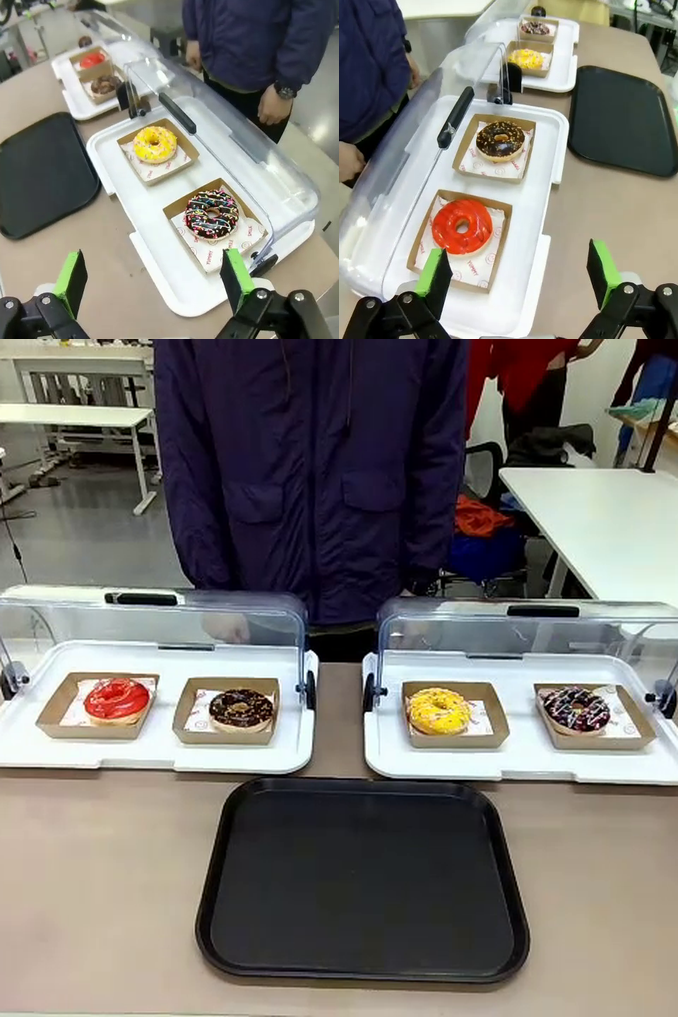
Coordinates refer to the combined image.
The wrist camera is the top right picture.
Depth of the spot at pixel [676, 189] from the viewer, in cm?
The camera is 45.2 centimetres from the spot at pixel [676, 189].
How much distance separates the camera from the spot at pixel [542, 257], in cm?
Depth: 35.7 centimetres.
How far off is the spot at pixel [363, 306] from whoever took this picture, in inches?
I'd say 3.2 inches.
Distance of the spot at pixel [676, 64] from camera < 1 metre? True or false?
false
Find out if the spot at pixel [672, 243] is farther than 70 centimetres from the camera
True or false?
false
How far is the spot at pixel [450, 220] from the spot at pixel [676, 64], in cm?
Around 340.5 centimetres.
